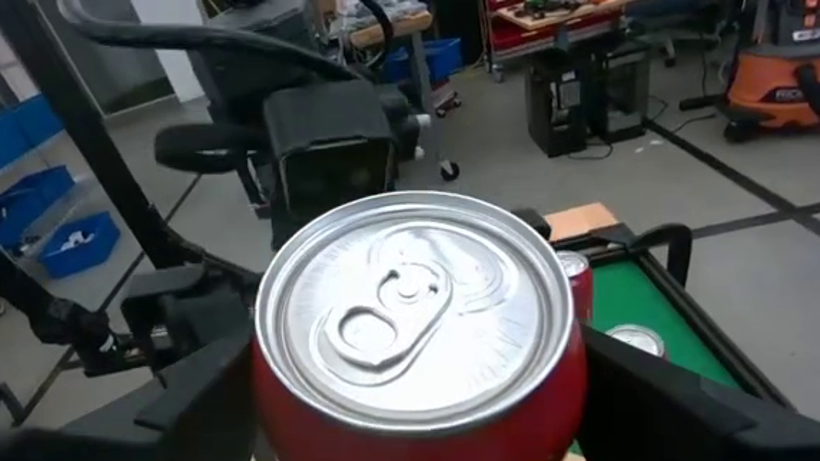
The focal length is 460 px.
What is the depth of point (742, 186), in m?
2.13
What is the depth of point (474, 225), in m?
0.09
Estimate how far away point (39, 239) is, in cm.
354.7
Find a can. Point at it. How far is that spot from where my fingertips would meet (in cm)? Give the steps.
Where the fingertips would meet: pixel (408, 338), depth ≈ 10.9 cm
Can: pixel (421, 374), depth ≈ 7.6 cm
Ahead = object depth - fingertip depth = 7.6 - 10.9 = -3.3 cm
Right of the fingertips ≈ -0.1 cm
Down from the fingertips ≈ 0.0 cm
Distance = sqrt(ahead^2 + right^2 + down^2) = sqrt((-3.3)^2 + (-0.1)^2 + 0.0^2) = 3.3 cm
